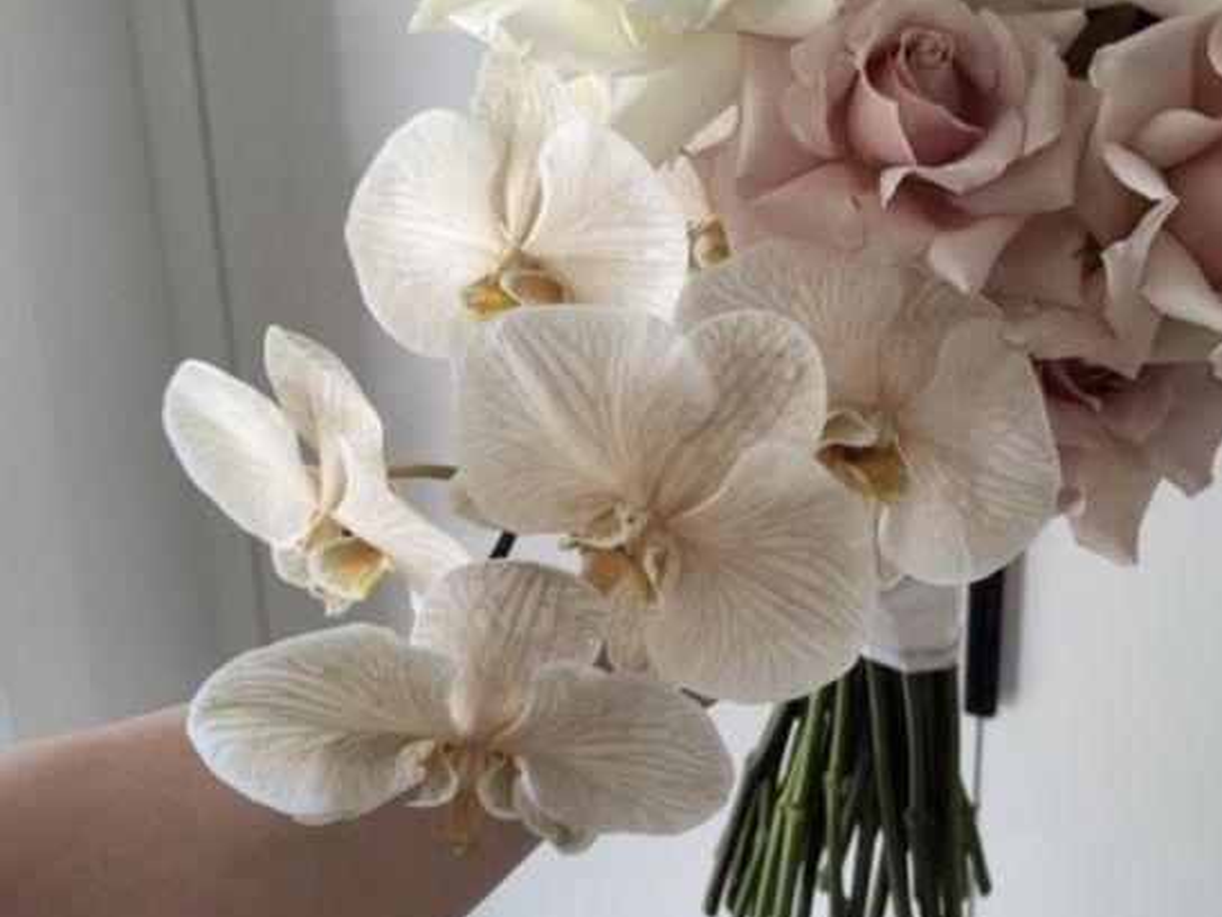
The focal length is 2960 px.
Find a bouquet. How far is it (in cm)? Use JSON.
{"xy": [863, 207], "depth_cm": 58.0}
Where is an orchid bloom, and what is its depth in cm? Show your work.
Pixel: (463, 720)
Edge pixels: (194, 706), (719, 738)
Apparent size = √((719 − 194)² + (738 − 706)²) = 526 px
True size ≈ 9.8 cm
Depth = focal length × true size / apparent size = 2960 × 9.8 / 526 = 55.1 cm
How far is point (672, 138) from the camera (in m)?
0.60
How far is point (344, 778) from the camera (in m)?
0.56
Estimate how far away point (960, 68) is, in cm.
58.0
